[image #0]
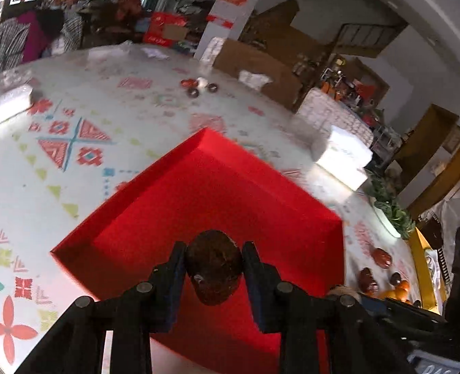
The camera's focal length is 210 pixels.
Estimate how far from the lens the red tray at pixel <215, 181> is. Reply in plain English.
Its depth is about 25 centimeters.
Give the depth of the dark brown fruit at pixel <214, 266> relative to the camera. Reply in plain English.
10 centimeters or so.
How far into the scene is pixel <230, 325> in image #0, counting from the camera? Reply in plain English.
The camera is 14 centimeters from pixel <230, 325> in image #0.
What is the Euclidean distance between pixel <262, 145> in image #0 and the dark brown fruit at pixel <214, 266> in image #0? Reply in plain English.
About 32 centimeters.
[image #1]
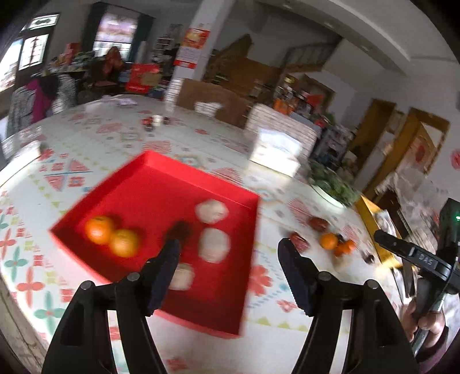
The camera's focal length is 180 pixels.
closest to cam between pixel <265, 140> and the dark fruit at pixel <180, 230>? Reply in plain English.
The dark fruit at pixel <180, 230> is the nearer one.
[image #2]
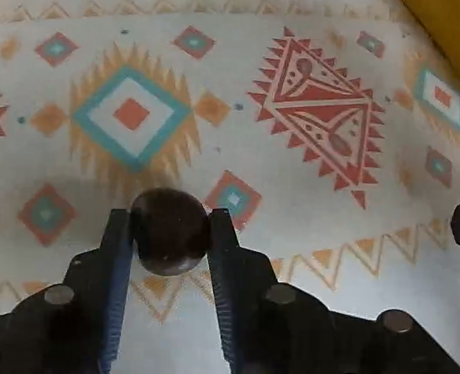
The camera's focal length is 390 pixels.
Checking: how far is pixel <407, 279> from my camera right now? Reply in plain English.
I'd estimate 15 centimeters.
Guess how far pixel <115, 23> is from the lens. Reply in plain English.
About 19 centimeters from the camera.
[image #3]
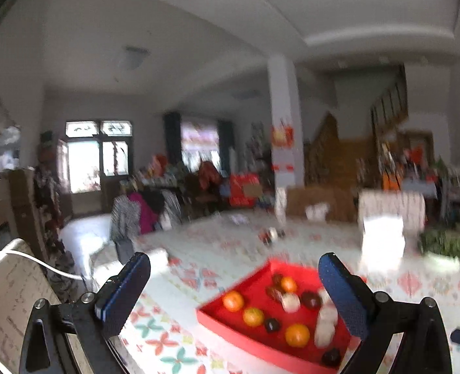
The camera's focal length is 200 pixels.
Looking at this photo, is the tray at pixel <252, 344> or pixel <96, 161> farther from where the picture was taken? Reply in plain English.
Looks like pixel <96, 161>.
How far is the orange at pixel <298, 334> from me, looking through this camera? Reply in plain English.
Somewhere near 20 centimeters.
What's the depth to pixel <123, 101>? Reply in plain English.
Estimated at 436 centimeters.
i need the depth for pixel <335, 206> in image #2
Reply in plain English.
Its depth is about 16 centimeters.
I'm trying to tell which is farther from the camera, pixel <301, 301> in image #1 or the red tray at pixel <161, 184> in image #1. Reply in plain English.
I'd go with the red tray at pixel <161, 184> in image #1.
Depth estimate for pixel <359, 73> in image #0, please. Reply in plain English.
Around 345 centimeters.
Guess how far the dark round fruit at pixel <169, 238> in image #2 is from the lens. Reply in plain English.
Estimated at 12 centimeters.
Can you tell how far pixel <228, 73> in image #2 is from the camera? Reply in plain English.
About 18 centimeters from the camera.
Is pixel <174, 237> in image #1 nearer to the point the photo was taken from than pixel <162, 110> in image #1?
Yes.
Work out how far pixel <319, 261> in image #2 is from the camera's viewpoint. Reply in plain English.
About 15 centimeters from the camera.
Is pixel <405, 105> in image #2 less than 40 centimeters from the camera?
Yes.
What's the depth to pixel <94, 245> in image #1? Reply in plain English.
It's about 16 centimeters away.
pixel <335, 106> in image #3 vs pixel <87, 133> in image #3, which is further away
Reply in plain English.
Pixel <335, 106> in image #3 is further.
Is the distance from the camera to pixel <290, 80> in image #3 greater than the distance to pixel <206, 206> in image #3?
No.
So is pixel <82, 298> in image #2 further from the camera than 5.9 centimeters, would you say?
Yes.
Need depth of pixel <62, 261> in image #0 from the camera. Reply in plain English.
I'd say 10 centimeters.
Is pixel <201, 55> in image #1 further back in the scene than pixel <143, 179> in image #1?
Yes.
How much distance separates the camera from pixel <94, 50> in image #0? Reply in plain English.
I'd say 44 centimeters.
